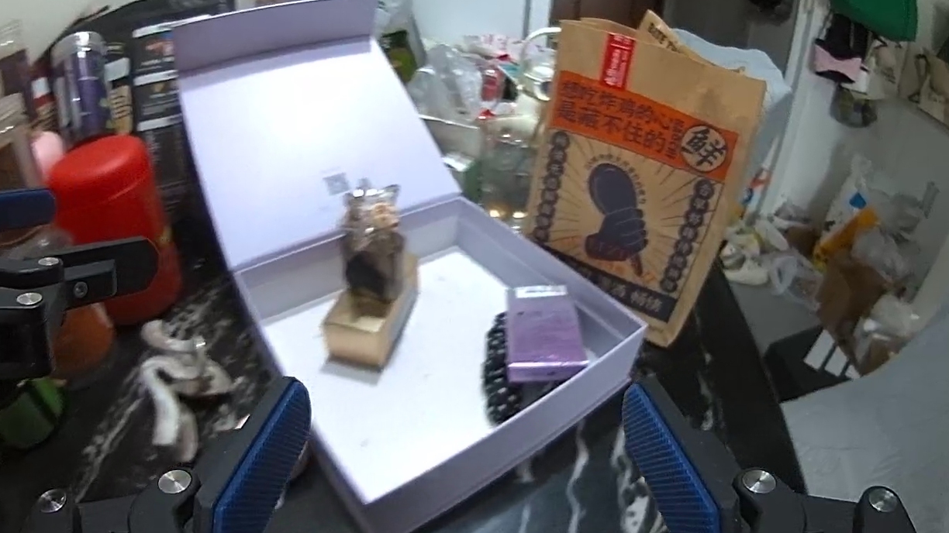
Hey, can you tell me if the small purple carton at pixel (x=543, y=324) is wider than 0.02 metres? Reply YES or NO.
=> YES.
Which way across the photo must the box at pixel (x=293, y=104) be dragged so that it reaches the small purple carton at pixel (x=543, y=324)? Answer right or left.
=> Right.
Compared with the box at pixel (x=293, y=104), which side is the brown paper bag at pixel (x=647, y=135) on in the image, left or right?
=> Right.
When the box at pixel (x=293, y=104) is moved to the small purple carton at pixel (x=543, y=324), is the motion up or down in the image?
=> Down.
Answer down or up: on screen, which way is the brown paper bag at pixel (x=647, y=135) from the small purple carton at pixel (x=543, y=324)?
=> Up.
